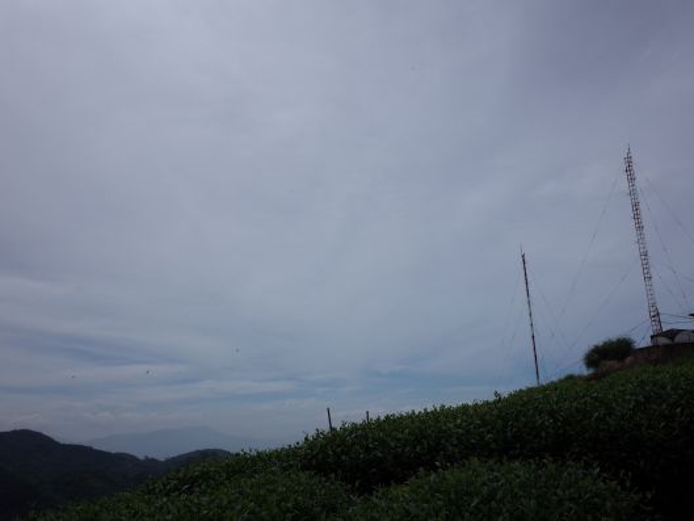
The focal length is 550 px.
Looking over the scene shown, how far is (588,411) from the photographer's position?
8.59 metres

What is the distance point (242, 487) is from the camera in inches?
271

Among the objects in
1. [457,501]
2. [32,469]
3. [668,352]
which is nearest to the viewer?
[457,501]

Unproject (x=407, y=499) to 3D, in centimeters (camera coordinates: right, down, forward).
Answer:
(62, 244, 559)

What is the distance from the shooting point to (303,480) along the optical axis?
7.16 m

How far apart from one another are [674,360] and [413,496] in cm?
2285

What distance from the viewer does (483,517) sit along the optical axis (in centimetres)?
494

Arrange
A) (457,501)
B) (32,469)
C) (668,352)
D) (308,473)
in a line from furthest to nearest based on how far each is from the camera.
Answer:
(32,469), (668,352), (308,473), (457,501)

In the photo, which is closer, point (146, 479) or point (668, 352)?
point (146, 479)

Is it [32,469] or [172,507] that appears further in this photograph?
[32,469]

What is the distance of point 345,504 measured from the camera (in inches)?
264

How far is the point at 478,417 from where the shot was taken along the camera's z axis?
9.06m

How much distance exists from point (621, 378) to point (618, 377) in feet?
1.85

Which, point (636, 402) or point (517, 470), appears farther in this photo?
point (636, 402)

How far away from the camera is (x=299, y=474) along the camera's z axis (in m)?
7.75

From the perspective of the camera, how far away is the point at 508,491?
211 inches

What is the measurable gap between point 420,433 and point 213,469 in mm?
3400

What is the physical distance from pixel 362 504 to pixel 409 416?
14.5 feet

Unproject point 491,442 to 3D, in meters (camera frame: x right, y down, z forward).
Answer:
(2.22, 2.80, 8.35)

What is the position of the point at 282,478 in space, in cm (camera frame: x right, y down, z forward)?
(-85, 289, 729)

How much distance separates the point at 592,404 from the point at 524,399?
1.22 metres

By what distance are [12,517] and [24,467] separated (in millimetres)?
70436

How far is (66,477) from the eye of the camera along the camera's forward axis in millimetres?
48550
